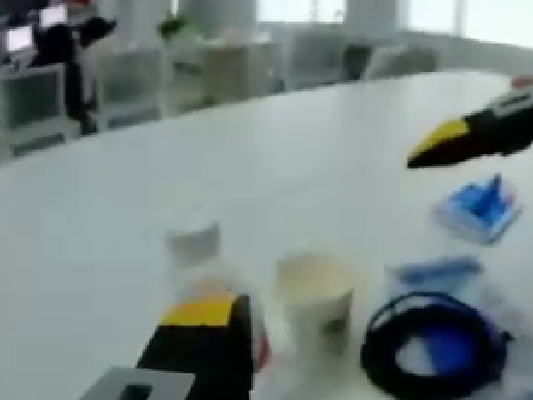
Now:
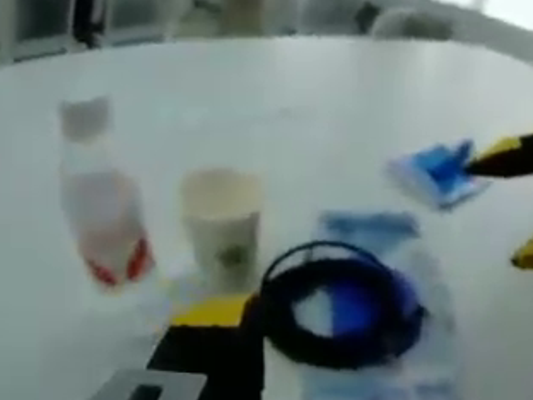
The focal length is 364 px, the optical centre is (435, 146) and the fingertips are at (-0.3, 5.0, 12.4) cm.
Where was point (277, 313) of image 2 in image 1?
[381, 363]
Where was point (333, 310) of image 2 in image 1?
[431, 351]
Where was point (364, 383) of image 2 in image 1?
out of view
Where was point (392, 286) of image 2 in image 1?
[479, 322]
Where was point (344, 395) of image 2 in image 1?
out of view
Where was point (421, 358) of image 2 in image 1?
[517, 373]
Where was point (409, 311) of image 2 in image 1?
[497, 339]
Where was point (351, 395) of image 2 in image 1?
out of view
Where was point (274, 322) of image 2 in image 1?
[379, 371]
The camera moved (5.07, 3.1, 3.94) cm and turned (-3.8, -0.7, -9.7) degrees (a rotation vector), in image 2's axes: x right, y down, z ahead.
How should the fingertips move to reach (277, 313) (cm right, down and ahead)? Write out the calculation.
Same point in image 1: (381, 363)
Lens distortion: too large to triangulate
Depth by eye ≈ 22.8 cm
Right of the camera ≈ -11.6 cm
Down from the camera ≈ 12.2 cm
From the fingertips = (right, down, depth) − fingertips = (-11.6, 12.2, 22.8) − (-0.3, 5.0, 12.4) = (-11.3, 7.2, 10.4) cm
Would closing now pinch that exact spot? no
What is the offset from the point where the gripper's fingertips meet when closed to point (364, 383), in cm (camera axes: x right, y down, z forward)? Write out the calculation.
Same point in image 1: out of view, so can't triangulate
Depth by eye ≈ 19.9 cm
Right of the camera ≈ -4.7 cm
Down from the camera ≈ 15.6 cm
From the fingertips = (right, down, depth) − fingertips = (-4.7, 15.6, 19.9) − (-0.3, 5.0, 12.4) = (-4.4, 10.6, 7.5) cm
Would closing now pinch that exact spot? no
